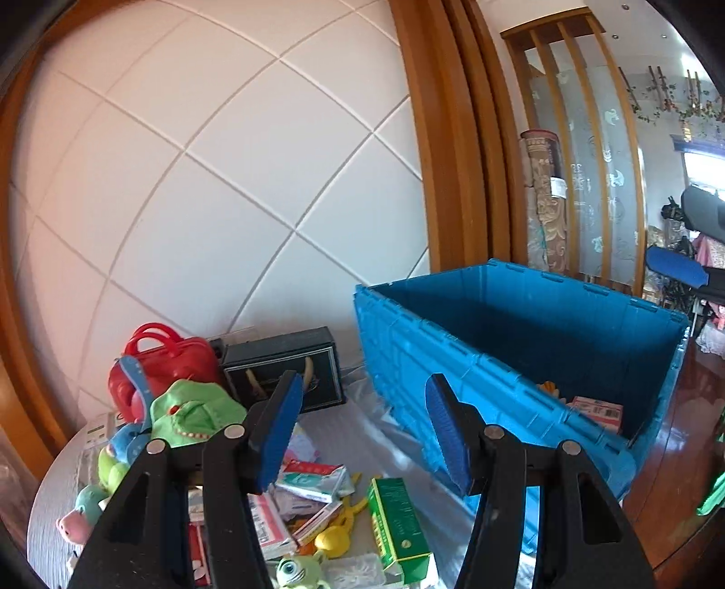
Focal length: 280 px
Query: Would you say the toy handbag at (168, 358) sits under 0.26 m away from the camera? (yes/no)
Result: No.
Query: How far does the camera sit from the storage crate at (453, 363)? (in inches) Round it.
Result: 11
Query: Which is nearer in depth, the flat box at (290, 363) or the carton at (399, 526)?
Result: carton
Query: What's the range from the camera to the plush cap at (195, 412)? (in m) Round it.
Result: 0.42
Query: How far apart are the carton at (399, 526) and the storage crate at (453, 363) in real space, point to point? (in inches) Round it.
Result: 10
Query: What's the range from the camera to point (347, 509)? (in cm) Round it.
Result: 37
